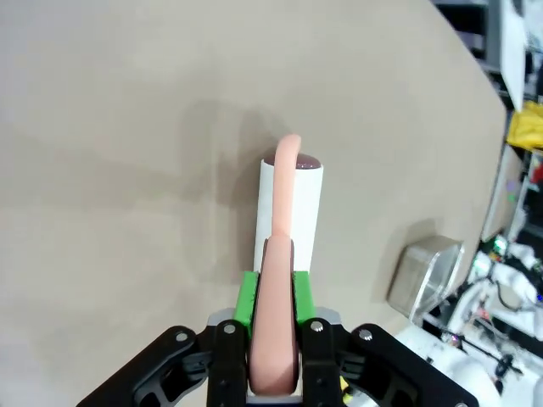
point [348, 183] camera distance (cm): 30.1
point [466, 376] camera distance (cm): 66.9
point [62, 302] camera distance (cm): 16.2
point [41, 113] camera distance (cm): 12.6
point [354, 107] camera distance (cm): 27.3
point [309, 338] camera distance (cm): 10.0
